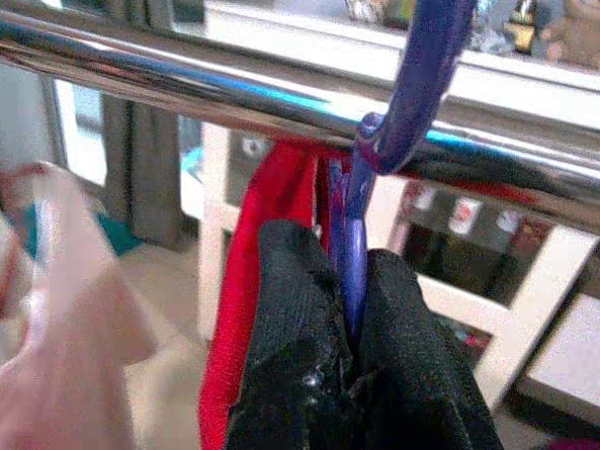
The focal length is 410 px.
How far away from the viewer does point (x=236, y=31) sit? Roughly is fine.
Answer:
26 inches
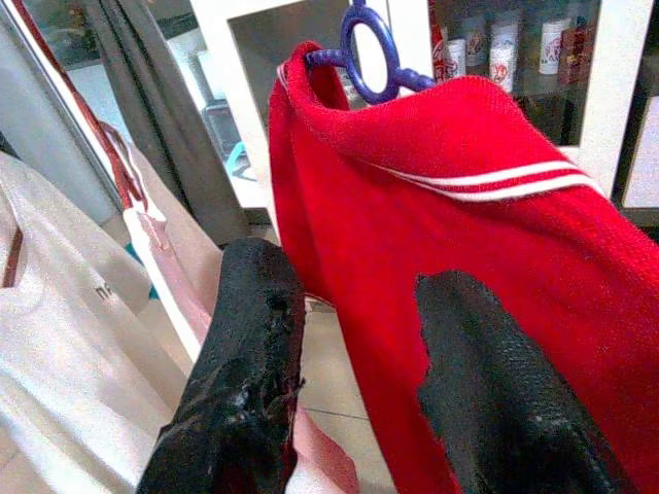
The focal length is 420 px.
How far away from the viewer does point (x=543, y=198) sit? Roughly is fine.
Answer:
4 inches
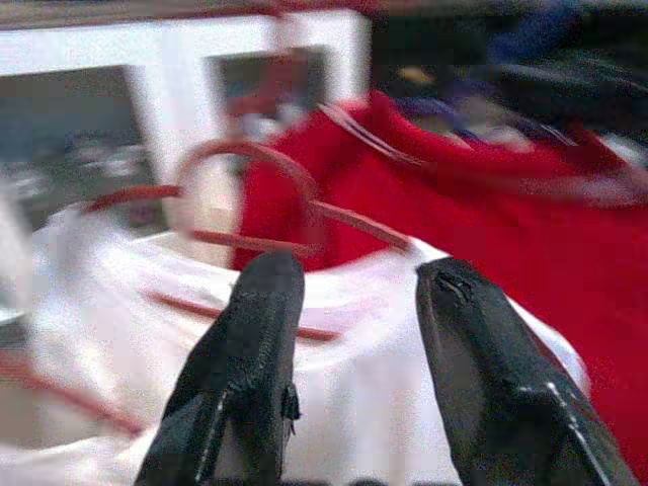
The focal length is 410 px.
How far away from the viewer does point (x=254, y=314) sit? Roughly is fine.
Answer:
3 inches
